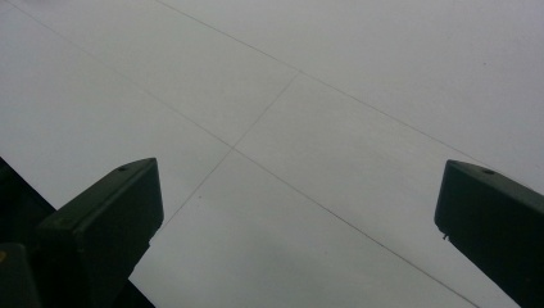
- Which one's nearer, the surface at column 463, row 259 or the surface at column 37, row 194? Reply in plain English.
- It looks like the surface at column 463, row 259 is nearer.
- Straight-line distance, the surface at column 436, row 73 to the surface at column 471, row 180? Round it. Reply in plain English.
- I'd say 0.20 m.
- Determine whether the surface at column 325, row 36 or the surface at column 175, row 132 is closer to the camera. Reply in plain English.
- Closer: the surface at column 175, row 132
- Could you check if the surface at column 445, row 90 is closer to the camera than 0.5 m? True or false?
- true
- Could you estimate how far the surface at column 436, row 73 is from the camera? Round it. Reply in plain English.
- It's 0.24 m away.
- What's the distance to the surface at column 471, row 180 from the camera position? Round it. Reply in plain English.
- The camera is 0.08 m from the surface at column 471, row 180.
